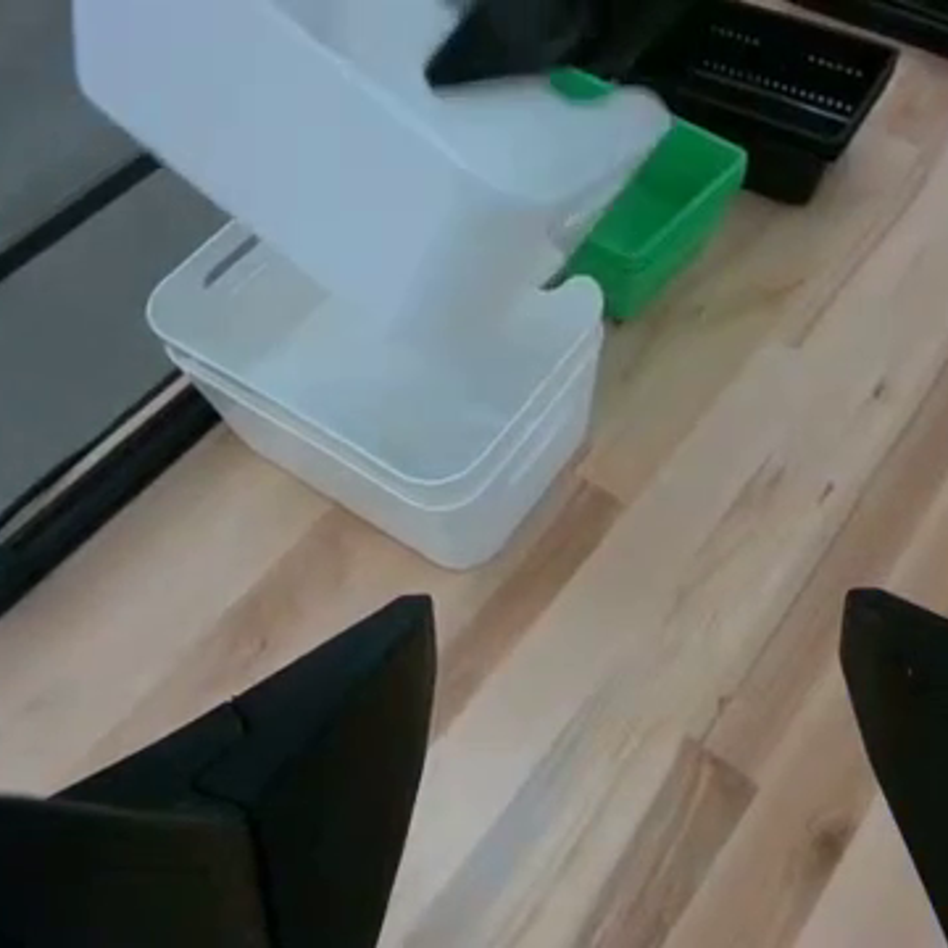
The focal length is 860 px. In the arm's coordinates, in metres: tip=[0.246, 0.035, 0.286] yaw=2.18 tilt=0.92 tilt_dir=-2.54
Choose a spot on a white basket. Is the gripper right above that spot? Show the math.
White basket: pixel (425, 422)
Where the gripper would land: (582, 906)
Error right in the image ≈ -0.086 m
Error up in the image ≈ 0.254 m
Image right, in the arm's axes = (cos(yaw), sin(yaw)) = (cos(2.18), sin(2.18)) = (-0.572, 0.820)
Image up, in the arm's axes = (-sin(yaw), cos(yaw)) = (-0.820, -0.572)
Move = error right * image right + error up * image up = -0.086 * (-0.572, 0.820) + 0.254 * (-0.820, -0.572) = (-0.159, -0.216) m
New position = tip + move = (0.246, 0.035) + (-0.159, -0.216) = (0.087, -0.181) m
Length of the move = sqrt((-0.159)^2 + (-0.216)^2) = 0.268 m
Lined up (within 0.02 m)? 0.268 >= 0.02, so no
